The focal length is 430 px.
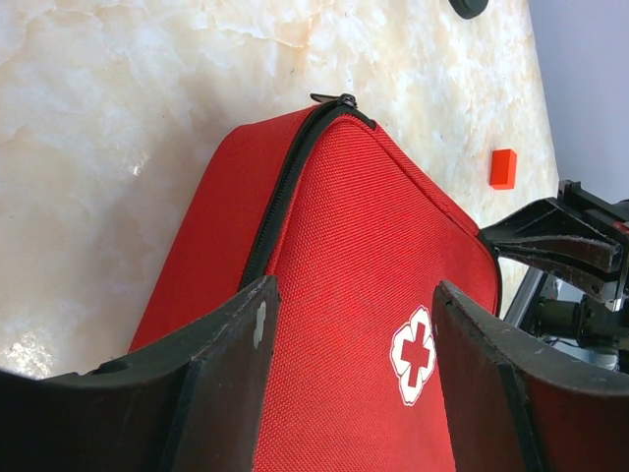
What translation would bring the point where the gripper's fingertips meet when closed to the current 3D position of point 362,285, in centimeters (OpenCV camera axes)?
(1.2, 0.7, 7.6)

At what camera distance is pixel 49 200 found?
216 mm

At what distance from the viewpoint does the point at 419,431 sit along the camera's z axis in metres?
0.264

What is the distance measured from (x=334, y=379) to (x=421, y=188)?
132 millimetres

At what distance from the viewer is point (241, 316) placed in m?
0.108

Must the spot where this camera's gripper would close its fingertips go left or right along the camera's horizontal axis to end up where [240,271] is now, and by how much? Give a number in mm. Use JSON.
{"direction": "left", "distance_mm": 46}

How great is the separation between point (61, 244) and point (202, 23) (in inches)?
6.11

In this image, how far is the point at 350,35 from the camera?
36.2 centimetres

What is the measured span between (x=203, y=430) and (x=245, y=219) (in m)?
0.134

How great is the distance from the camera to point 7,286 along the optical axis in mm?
206

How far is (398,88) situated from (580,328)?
1.569ft

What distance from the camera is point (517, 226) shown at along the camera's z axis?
1.239ft

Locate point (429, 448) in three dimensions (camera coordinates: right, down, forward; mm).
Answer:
(76, 140, 273)

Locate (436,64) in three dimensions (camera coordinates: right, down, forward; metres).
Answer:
(0.137, -0.192, 0.462)

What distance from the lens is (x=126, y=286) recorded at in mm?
242

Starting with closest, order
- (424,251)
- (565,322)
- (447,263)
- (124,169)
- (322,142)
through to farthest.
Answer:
(322,142) < (124,169) < (424,251) < (447,263) < (565,322)

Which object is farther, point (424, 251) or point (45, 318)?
point (424, 251)

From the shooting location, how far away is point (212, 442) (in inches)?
3.35

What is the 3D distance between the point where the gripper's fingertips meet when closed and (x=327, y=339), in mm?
67

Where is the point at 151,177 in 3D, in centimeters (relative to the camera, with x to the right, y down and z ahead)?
(-9.2, -3.3, 25.0)

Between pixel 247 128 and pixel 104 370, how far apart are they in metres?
0.198

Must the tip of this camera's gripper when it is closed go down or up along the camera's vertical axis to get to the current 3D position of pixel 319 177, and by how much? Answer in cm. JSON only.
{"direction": "up", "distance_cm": 4.8}

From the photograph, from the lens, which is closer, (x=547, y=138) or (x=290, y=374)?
(x=290, y=374)

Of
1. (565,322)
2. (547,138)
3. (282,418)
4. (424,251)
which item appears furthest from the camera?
(547,138)

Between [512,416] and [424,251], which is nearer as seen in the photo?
[512,416]

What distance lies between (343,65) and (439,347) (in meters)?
0.290

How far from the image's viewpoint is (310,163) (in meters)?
0.205
